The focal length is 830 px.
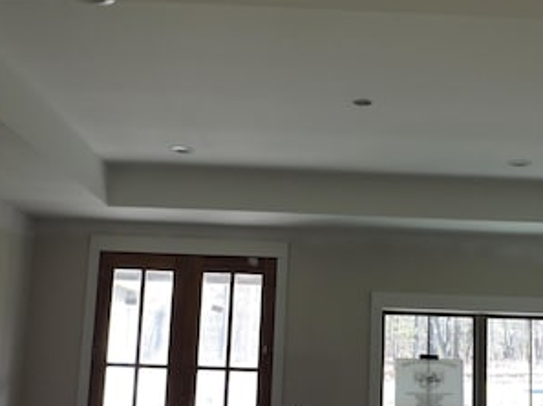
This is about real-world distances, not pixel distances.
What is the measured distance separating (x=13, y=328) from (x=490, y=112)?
4.22 meters

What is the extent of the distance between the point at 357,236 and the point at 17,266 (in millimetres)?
2792

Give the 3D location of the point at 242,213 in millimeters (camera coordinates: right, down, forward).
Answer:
(-222, 80, 6503)

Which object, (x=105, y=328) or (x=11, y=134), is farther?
(x=105, y=328)

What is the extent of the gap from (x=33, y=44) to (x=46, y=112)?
3.29 ft

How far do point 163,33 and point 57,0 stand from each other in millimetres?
504

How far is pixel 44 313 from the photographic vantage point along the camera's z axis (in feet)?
23.4

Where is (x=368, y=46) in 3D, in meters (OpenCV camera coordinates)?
(0.44, -0.71, 3.80)

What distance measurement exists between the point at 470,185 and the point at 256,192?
5.44 feet

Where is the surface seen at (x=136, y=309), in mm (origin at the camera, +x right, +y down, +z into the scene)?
(-1138, 908, 7123)

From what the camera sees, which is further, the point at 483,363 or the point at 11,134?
the point at 483,363

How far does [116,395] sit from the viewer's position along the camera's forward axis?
7.03m

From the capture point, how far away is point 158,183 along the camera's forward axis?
6.46 m

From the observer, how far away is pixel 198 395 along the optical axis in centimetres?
697

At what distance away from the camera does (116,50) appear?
403cm

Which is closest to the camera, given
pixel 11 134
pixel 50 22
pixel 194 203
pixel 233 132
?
pixel 50 22

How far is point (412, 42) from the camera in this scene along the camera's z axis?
12.3ft

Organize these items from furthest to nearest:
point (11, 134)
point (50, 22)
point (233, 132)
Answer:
point (233, 132) → point (11, 134) → point (50, 22)

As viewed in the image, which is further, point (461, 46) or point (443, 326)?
point (443, 326)

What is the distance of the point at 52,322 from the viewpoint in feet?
23.4

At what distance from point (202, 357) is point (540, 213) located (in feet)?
9.84

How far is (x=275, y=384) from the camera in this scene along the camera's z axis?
689 centimetres

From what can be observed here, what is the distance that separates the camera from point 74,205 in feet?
21.4
